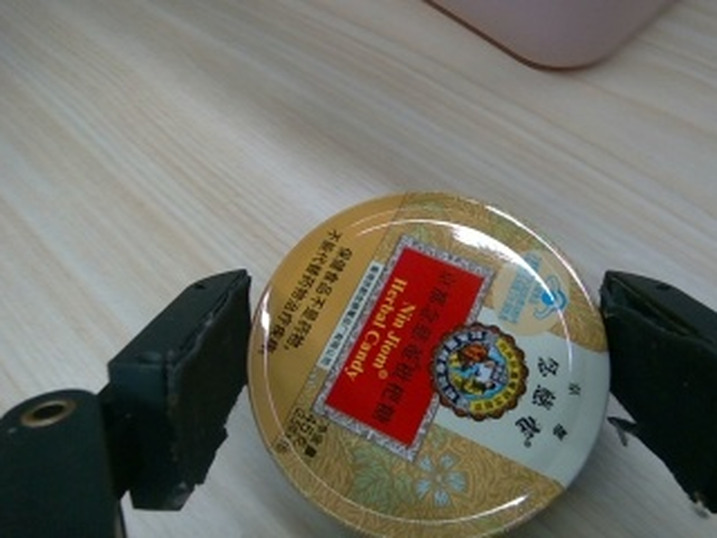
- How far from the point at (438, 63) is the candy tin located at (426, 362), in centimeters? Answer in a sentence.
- The straight-line distance between the candy tin located at (426, 362) and the point at (438, 63) is 10.6 cm.
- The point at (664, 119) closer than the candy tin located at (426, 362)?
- no
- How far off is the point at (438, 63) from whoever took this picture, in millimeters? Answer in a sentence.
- Measured from the camera, the point at (438, 63) is 155 mm away.
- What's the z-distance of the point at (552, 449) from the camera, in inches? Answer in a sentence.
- The camera is separated from the point at (552, 449) by 3.2 in.
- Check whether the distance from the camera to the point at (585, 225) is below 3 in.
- no
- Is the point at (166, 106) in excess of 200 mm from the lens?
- no
